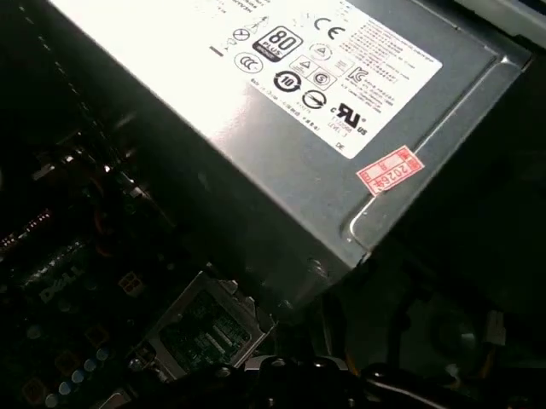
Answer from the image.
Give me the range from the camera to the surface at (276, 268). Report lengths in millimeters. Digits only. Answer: 110
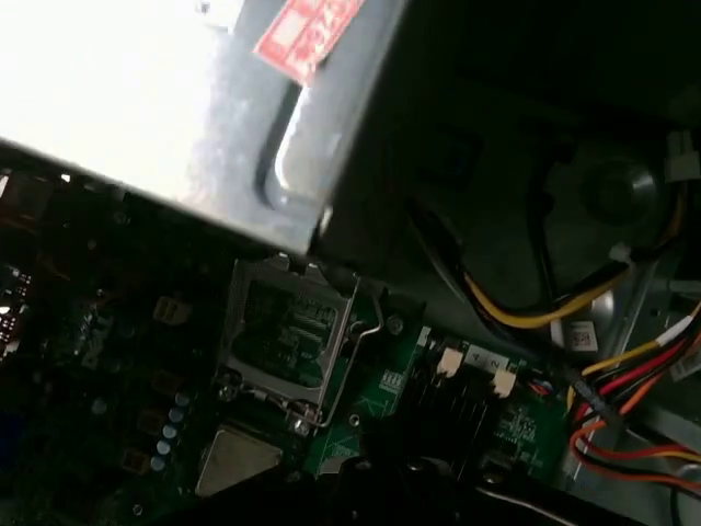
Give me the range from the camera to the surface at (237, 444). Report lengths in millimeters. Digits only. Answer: 184
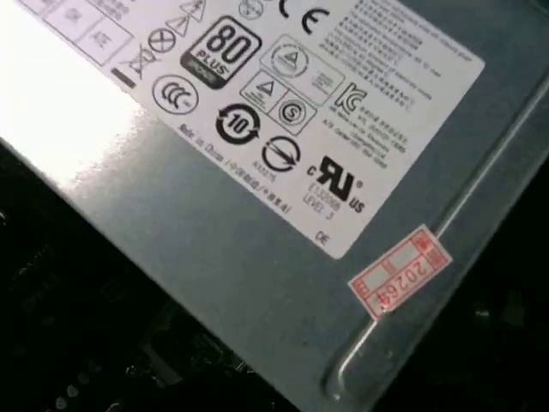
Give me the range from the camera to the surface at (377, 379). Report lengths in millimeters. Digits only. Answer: 48
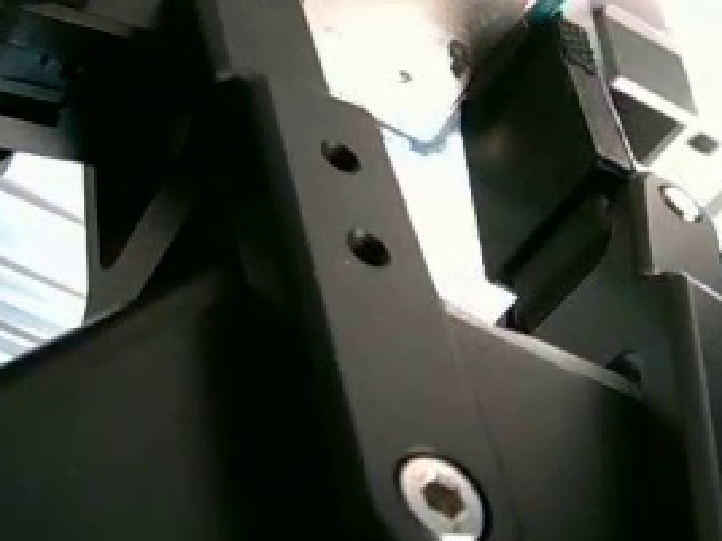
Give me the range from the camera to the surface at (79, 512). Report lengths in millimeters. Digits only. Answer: 65
